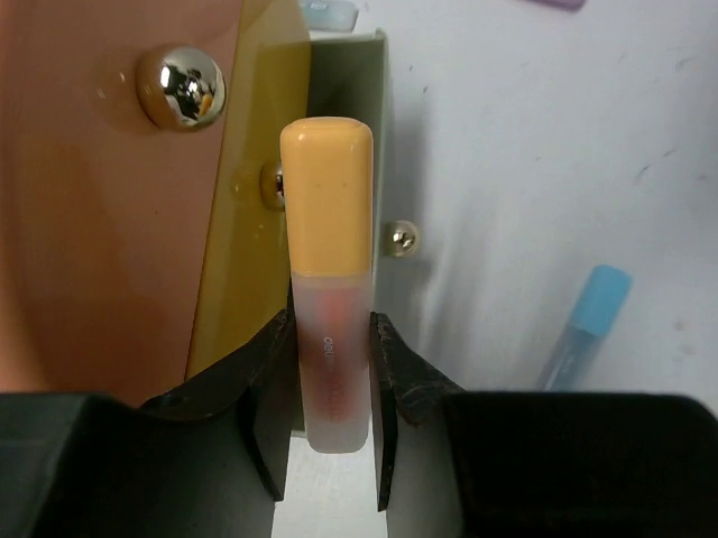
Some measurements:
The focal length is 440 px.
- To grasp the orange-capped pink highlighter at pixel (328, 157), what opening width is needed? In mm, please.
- Approximately 23 millimeters.
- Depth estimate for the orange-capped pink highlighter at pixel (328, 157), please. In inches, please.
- It's 4.4 inches away.
